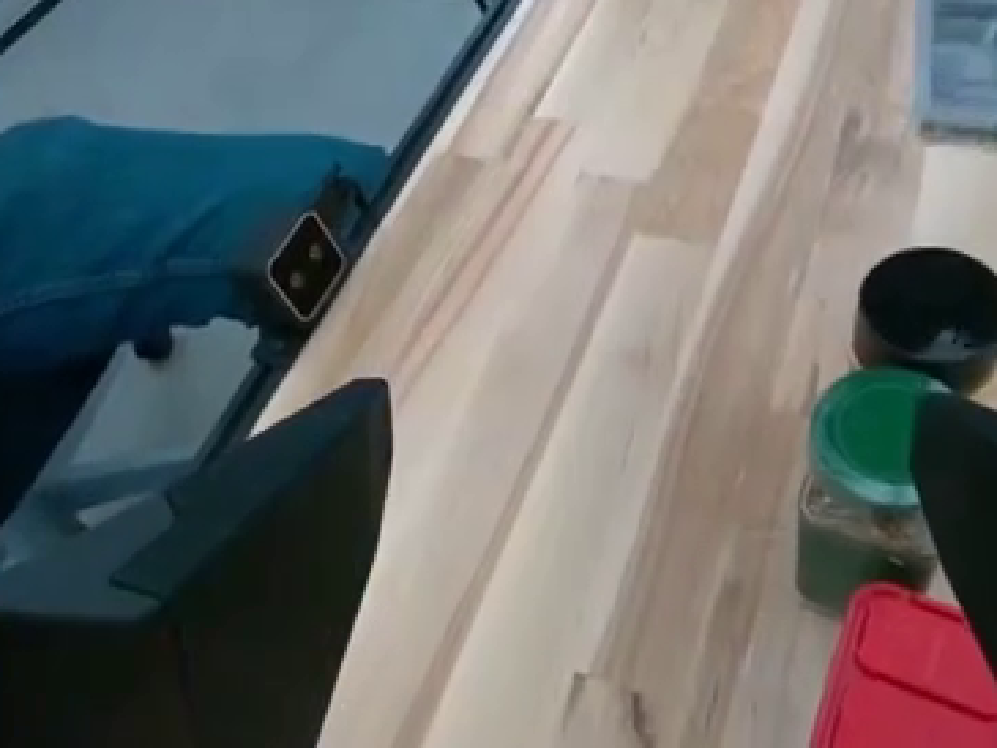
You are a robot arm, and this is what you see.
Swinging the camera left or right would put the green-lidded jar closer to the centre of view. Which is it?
Right.

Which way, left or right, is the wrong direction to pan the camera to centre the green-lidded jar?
Left.

